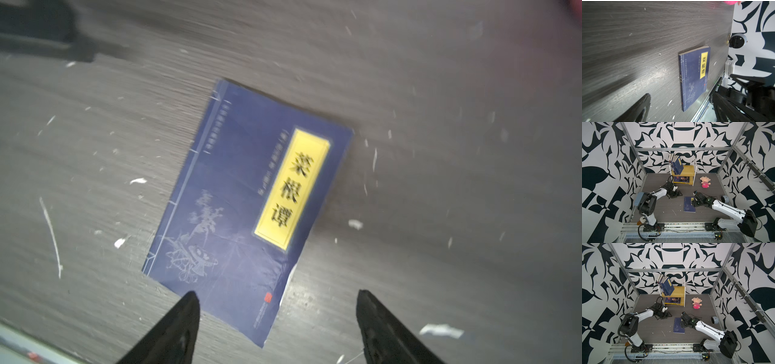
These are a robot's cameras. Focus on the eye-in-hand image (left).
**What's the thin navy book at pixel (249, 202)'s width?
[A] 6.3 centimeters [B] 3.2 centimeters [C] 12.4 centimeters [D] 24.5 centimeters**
[C] 12.4 centimeters

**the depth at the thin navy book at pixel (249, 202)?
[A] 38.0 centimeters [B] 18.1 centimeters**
[B] 18.1 centimeters

